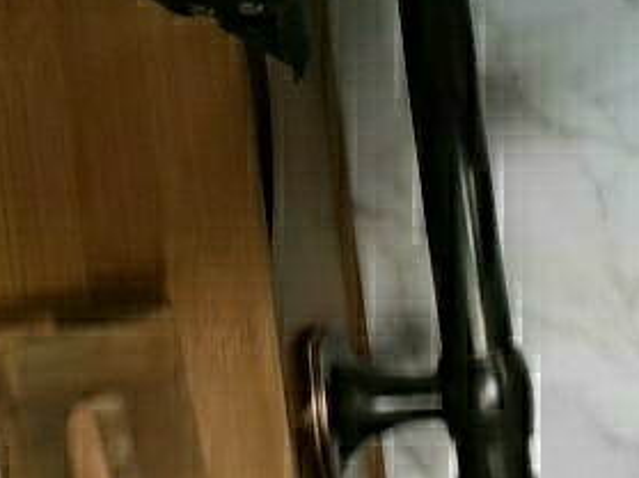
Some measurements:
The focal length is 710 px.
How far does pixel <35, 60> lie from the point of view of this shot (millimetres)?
191
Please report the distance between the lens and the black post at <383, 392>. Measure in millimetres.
212
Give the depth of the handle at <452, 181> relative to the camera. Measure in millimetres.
209
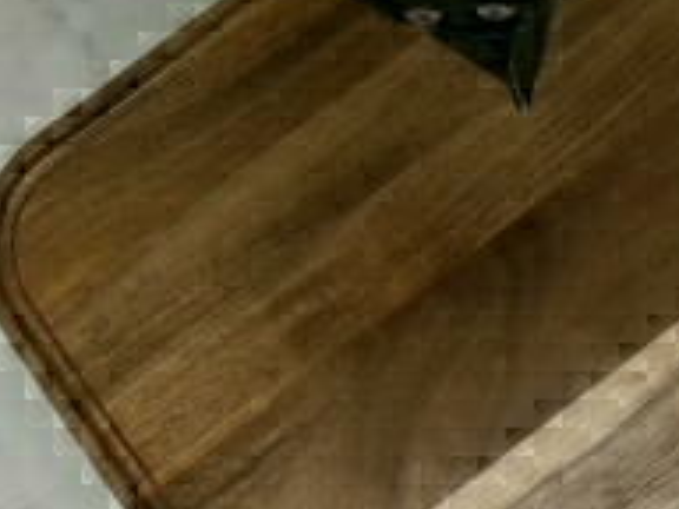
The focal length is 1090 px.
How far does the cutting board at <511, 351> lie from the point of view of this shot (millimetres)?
429
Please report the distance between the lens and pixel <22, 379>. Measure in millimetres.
472
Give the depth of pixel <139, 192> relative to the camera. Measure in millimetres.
473
